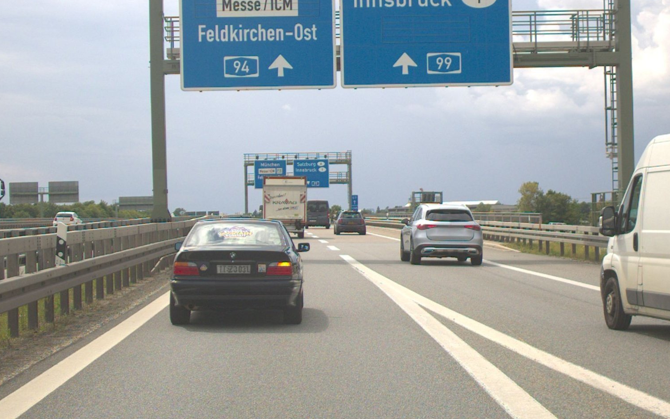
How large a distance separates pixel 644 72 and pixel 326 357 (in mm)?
34229

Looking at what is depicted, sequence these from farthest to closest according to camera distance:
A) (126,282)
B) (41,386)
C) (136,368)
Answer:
(126,282) → (136,368) → (41,386)

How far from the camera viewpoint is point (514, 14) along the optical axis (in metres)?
46.9

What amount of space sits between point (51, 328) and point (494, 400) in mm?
8216

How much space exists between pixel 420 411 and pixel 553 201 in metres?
42.0

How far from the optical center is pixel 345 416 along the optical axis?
10.9 meters

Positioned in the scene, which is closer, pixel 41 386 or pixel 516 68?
pixel 41 386

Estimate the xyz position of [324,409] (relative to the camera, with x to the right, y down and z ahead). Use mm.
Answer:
(-78, 1493, 11436)

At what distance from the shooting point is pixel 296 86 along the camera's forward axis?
4669 cm

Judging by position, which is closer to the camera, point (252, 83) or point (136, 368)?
point (136, 368)

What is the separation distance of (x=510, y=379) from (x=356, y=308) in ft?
29.5

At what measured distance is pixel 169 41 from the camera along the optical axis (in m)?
46.9

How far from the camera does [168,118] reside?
4695 centimetres

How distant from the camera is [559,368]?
1434 cm

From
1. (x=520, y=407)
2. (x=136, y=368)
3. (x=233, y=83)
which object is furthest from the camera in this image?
(x=233, y=83)

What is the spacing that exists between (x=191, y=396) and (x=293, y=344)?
15.1 feet

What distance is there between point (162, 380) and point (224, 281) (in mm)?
4505

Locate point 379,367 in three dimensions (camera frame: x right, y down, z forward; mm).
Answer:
(422, 1471, 14328)

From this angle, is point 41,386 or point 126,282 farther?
point 126,282

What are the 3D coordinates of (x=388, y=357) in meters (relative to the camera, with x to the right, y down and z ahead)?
(0.54, 1.47, 15.26)

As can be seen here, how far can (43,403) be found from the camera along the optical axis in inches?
460

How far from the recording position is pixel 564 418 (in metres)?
10.9

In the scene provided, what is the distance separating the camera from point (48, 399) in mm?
11846
